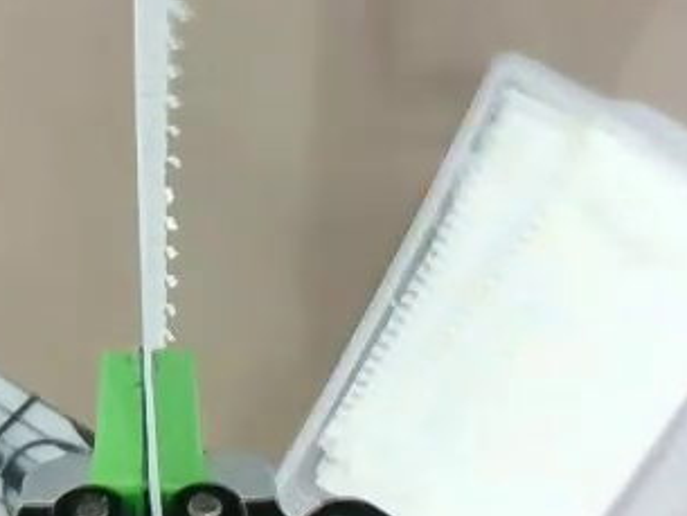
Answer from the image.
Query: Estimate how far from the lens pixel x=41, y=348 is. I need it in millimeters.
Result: roughly 500 mm
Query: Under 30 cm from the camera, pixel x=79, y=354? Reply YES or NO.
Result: NO
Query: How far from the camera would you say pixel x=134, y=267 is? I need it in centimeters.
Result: roughly 48.2 cm
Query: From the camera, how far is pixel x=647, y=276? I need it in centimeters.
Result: roughly 44.6 cm
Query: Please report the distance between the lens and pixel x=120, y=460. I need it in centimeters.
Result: roughly 11.6 cm
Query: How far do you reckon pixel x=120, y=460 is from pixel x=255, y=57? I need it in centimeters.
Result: roughly 36.5 cm
